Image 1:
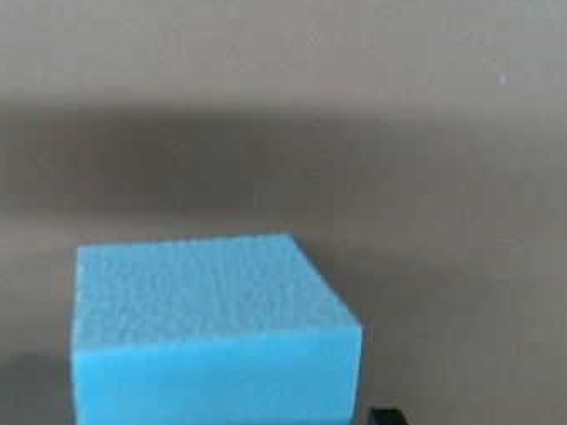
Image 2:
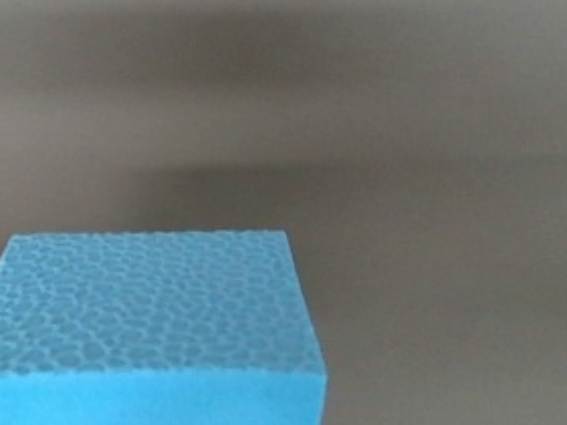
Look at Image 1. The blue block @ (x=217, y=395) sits 12.7 centimeters from the camera.
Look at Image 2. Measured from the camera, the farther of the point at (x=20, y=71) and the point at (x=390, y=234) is the point at (x=390, y=234).
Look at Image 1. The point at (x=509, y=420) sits 23.1 centimeters from the camera.
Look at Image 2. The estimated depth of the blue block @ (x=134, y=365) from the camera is 12.0 centimeters.
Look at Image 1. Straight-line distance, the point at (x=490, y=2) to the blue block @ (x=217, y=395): 12.9 centimeters.
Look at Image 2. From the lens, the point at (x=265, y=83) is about 27.3 centimeters away.
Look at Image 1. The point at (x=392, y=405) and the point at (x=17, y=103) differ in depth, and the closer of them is the point at (x=17, y=103).
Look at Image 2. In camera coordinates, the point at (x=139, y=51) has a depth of 25.9 centimeters.
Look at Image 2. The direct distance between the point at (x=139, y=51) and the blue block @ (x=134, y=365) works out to 16.1 centimeters.
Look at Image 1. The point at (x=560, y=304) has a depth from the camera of 22.2 centimeters.
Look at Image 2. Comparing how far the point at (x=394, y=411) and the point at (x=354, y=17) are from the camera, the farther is the point at (x=394, y=411).
